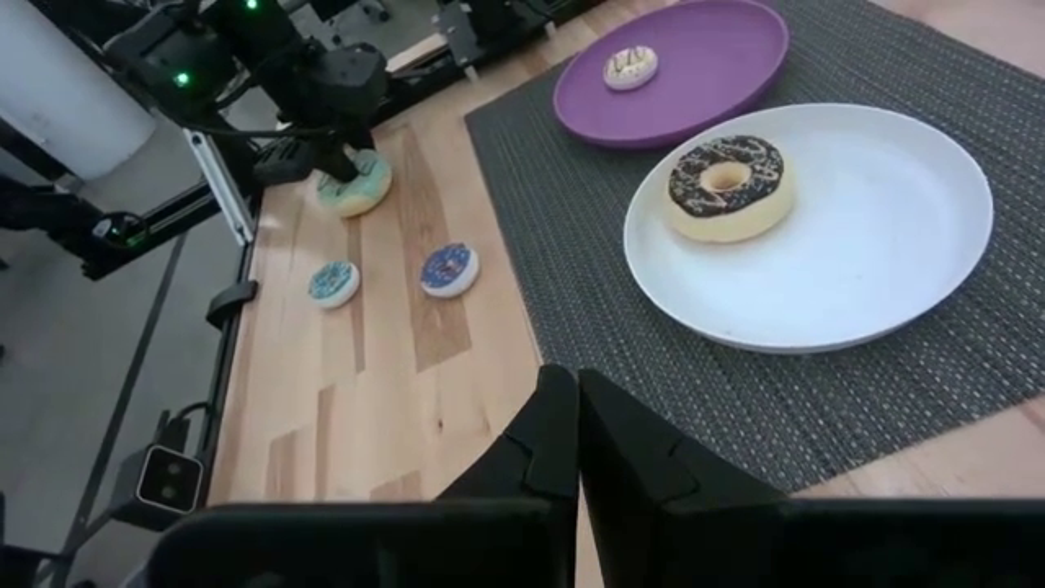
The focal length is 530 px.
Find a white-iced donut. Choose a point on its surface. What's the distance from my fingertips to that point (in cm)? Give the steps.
Where the fingertips would meet: at (575, 388), depth ≈ 10.9 cm
White-iced donut: at (629, 71), depth ≈ 47.6 cm
Forward = object depth - fingertip depth = 47.6 - 10.9 = 36.7 cm
Right of the fingertips ≈ 8.5 cm
Down from the fingertips ≈ -22.4 cm
Straight-line distance = √(forward² + right² + down²) = √(36.7² + 8.5² + (-22.4)²) = 43.8 cm
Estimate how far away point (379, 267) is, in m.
0.484
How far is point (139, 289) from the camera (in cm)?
248.6
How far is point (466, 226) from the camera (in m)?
0.470
